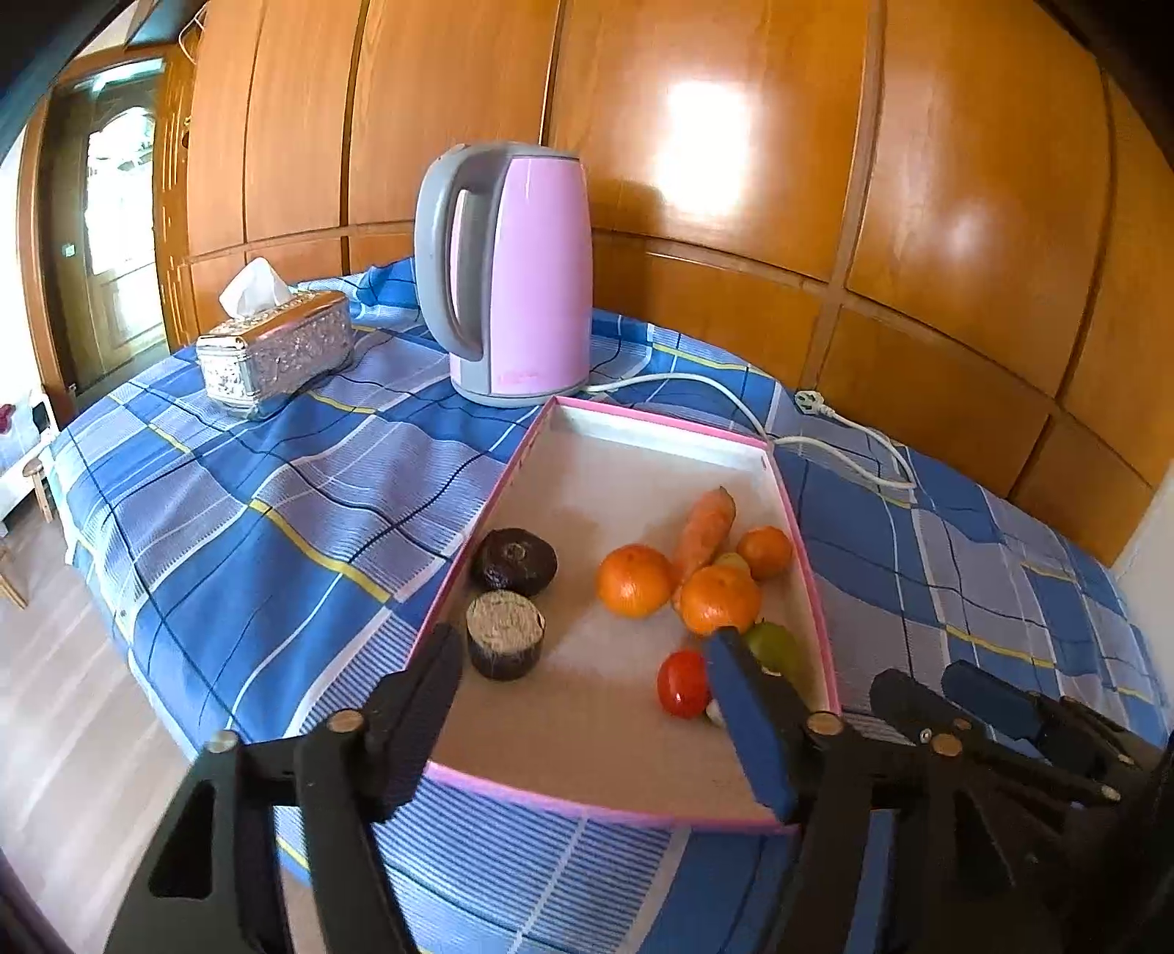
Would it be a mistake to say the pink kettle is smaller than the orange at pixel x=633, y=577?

yes

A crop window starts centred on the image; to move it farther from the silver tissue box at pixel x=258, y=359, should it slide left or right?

right

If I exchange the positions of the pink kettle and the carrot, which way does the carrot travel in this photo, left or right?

left

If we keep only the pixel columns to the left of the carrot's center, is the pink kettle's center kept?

yes

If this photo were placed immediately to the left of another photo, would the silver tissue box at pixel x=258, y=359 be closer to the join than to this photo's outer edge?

no

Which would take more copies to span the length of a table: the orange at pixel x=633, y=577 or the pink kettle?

the orange

